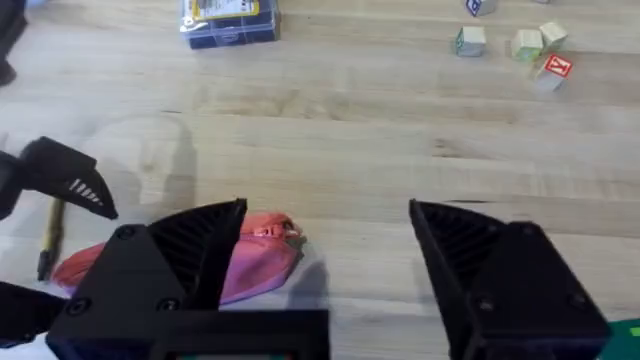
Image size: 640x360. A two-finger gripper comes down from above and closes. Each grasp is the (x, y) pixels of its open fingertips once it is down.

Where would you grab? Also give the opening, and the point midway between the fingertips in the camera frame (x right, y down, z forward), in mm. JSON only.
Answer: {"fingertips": [[530, 24], [558, 64]], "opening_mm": 77, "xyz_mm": [315, -188, 525]}

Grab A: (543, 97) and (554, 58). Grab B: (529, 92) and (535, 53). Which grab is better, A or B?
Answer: A

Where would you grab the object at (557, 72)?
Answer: [[529, 68], [566, 84]]

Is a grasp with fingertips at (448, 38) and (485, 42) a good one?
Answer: Yes

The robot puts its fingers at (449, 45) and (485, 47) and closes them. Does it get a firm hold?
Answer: Yes

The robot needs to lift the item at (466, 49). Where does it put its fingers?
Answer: [[455, 31], [460, 61]]

